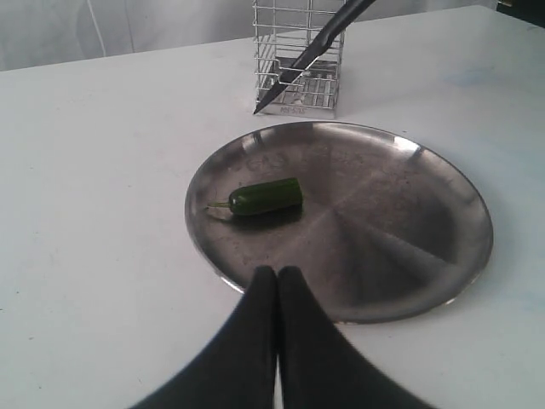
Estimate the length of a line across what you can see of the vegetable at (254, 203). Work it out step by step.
True size ≈ 2.7 cm
Opposite edges: (251, 185), (257, 215)
Apparent size = √((257 - 251)² + (215 - 185)²) = 31 px
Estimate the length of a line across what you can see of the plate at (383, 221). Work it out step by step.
True size ≈ 25.1 cm
Opposite edges: (196, 173), (485, 266)
Apparent size = √((485 - 196)² + (266 - 173)²) = 304 px
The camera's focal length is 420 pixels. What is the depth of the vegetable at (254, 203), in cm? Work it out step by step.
Distance = focal length · true size / apparent size = 420 · 2.7 / 31 = 36.6 cm
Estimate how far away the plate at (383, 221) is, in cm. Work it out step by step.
Distance = focal length · true size / apparent size = 420 · 25.1 / 304 = 34.7 cm
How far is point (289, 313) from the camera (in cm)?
9.0
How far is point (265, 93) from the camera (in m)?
0.572
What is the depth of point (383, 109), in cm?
54.6
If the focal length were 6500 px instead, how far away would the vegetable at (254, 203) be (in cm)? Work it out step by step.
Distance = focal length · true size / apparent size = 6500 · 2.7 / 31 = 566.1 cm
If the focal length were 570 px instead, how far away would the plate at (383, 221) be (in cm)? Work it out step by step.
Distance = focal length · true size / apparent size = 570 · 25.1 / 304 = 47.1 cm
